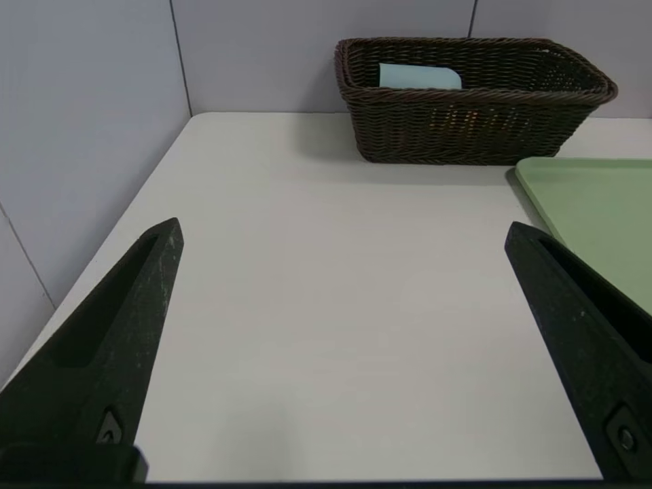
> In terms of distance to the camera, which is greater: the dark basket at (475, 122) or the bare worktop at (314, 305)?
Farther: the dark basket
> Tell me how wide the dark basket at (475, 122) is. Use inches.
Somewhere near 11 inches.
